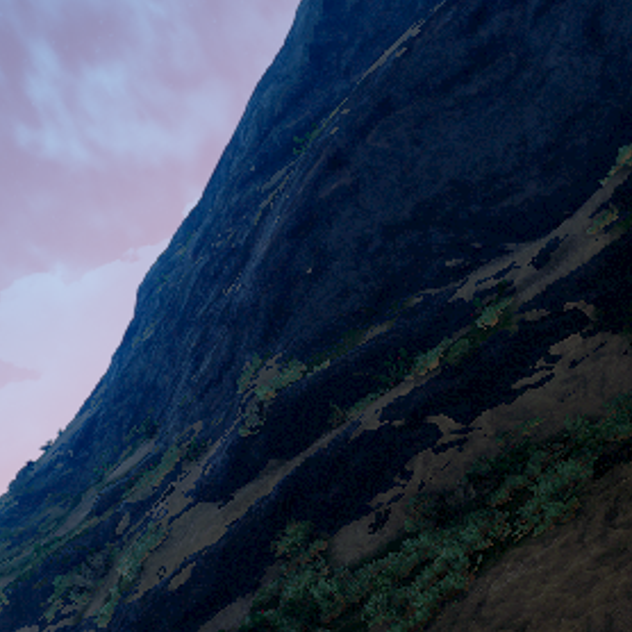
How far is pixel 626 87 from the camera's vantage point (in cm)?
1887

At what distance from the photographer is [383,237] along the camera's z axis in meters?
19.9

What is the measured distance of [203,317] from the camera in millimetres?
29256

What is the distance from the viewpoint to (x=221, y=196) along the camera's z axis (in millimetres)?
38540

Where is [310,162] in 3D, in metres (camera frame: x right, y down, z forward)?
(-0.04, -4.51, 24.15)

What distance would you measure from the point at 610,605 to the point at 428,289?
13105 mm

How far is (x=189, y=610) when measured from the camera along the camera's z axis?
13447mm

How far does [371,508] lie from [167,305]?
27.6 meters

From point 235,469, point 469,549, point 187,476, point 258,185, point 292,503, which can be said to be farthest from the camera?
point 258,185

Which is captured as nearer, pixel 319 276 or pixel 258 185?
pixel 319 276

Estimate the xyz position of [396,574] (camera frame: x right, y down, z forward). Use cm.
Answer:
(97, 316, 849)

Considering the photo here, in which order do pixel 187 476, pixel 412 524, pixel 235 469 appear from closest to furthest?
pixel 412 524
pixel 235 469
pixel 187 476

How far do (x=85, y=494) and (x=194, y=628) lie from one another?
1824cm

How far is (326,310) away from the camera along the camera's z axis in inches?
766

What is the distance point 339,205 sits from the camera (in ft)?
71.7

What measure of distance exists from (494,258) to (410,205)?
3816 millimetres

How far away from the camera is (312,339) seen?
61.7 ft

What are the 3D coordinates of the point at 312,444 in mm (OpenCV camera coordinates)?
(-62, 2759, 15355)

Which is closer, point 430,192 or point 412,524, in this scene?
point 412,524

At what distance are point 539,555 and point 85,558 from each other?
1757 cm

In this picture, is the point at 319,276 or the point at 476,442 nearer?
the point at 476,442

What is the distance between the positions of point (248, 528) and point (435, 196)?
10.5 meters

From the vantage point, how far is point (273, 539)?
13030 millimetres
